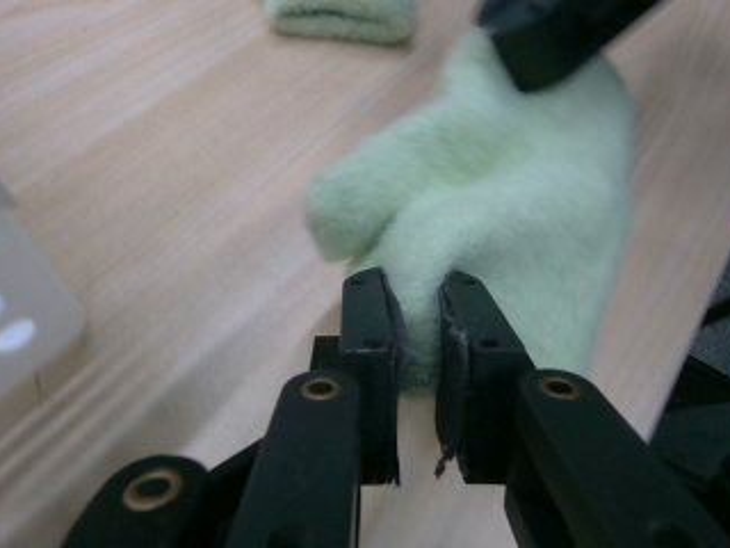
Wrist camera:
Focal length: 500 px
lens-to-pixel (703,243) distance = 7 in
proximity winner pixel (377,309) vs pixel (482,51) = pixel (377,309)
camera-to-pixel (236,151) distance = 7 in
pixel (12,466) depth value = 5 in
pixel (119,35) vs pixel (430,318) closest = pixel (430,318)
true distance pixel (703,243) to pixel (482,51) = 5 in
